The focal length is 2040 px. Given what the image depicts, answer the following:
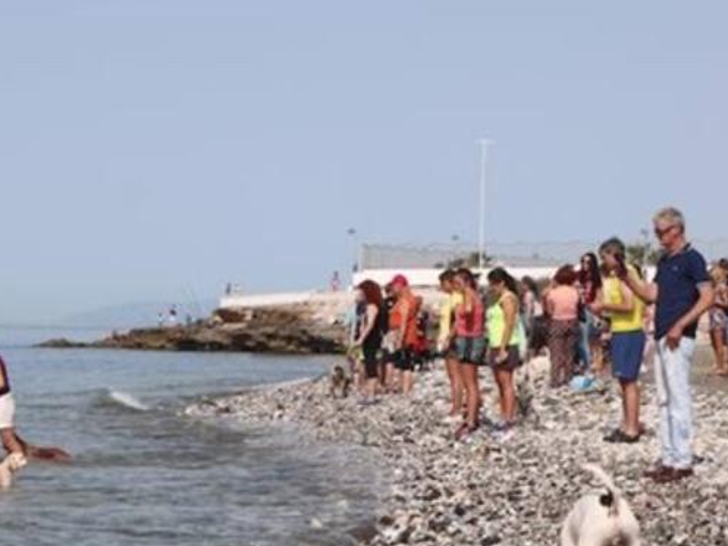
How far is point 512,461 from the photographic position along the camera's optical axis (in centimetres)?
2098

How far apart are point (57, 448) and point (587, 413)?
7207mm

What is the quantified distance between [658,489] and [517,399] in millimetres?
8741

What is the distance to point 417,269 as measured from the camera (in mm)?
79179

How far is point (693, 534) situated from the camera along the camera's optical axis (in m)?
14.1

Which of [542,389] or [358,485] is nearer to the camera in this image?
[358,485]

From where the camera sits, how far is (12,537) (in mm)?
17491

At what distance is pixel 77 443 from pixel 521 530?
15130mm

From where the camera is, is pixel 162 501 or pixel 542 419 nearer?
pixel 162 501

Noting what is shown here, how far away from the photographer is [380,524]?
17.4 m

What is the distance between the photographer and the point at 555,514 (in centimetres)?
1616

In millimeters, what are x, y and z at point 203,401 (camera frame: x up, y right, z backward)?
(-2669, -3341, -42362)

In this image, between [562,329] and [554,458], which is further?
[562,329]

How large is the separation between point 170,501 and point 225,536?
3.18 metres

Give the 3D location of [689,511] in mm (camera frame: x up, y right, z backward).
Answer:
(-1771, 2414, -15211)

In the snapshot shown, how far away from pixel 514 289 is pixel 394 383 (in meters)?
13.7

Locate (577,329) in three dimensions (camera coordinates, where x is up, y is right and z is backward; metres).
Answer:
(-0.81, 3.06, -29.31)

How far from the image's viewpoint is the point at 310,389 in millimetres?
39512

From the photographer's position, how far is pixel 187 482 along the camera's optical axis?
22822mm

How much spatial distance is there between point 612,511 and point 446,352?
14.0 meters

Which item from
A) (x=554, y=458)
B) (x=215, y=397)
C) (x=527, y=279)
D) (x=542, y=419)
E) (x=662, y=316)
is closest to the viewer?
(x=662, y=316)

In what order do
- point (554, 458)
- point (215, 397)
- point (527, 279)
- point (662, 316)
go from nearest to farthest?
point (662, 316) < point (554, 458) < point (527, 279) < point (215, 397)

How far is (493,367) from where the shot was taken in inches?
949
